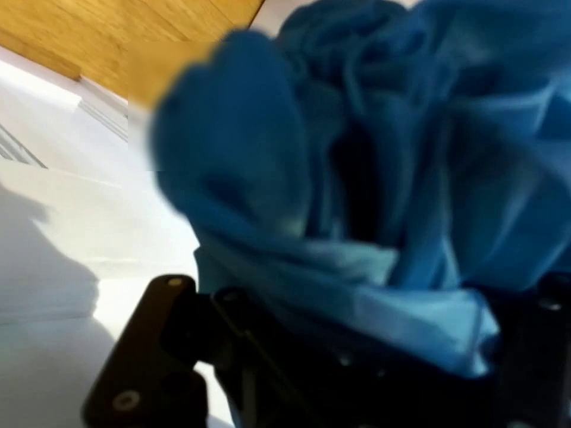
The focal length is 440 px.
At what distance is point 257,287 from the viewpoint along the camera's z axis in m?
0.114

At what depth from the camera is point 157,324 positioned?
0.361ft

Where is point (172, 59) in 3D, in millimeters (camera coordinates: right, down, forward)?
(-362, -495, 1381)

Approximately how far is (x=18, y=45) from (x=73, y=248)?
0.971 m

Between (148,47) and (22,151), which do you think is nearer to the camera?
(22,151)

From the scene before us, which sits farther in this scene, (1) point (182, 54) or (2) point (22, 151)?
(1) point (182, 54)

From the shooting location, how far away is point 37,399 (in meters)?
0.179

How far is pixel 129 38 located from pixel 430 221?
4.344ft

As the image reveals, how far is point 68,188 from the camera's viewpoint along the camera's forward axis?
0.391 m

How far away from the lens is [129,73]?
1285 millimetres

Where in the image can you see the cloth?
[500, 196]

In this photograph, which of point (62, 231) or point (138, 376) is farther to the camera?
point (62, 231)

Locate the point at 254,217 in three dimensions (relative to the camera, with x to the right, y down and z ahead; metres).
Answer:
(-0.008, 0.001, 0.111)

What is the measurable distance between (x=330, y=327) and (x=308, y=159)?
41 millimetres

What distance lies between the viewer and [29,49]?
1.037m

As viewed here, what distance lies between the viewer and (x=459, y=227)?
0.357 ft

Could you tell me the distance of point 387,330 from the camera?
3.90 inches

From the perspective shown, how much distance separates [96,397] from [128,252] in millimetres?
274
